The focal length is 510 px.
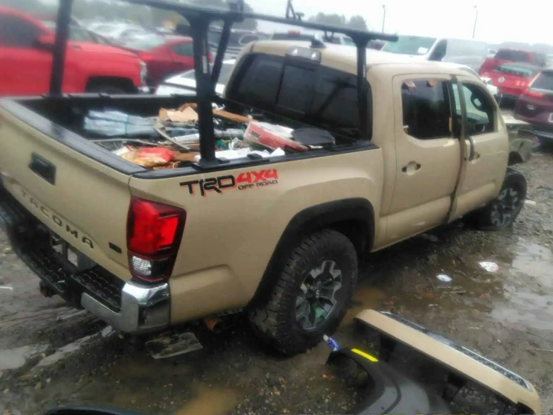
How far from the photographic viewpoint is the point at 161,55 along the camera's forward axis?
1035cm

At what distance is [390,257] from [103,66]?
553 centimetres

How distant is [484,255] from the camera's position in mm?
4920

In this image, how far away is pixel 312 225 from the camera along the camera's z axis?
2.91 metres

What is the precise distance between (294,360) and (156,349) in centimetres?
85

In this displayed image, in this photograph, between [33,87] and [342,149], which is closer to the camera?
[342,149]

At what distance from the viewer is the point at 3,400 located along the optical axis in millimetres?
2707

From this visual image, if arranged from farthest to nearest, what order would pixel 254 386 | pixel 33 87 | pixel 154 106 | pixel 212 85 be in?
pixel 33 87
pixel 154 106
pixel 254 386
pixel 212 85

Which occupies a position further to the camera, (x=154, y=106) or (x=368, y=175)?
(x=154, y=106)

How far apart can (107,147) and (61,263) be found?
776 millimetres

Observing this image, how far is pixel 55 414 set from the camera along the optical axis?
6.48 ft

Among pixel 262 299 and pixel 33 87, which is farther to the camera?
pixel 33 87

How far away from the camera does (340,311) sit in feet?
10.9

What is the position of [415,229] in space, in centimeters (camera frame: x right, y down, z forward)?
(108, 17, 393)

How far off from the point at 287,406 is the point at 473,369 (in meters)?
1.02

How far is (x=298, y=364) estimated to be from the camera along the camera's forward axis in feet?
10.3

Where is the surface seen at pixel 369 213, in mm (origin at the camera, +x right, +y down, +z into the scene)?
(600, 37, 3264)

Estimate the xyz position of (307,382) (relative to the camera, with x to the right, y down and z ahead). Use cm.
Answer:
(18, 102, 300)

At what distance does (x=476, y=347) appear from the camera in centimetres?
349

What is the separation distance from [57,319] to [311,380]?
1.72 meters

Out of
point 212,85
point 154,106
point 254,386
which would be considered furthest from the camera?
point 154,106

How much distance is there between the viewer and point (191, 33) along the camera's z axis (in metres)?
2.33

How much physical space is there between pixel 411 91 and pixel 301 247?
4.79 feet
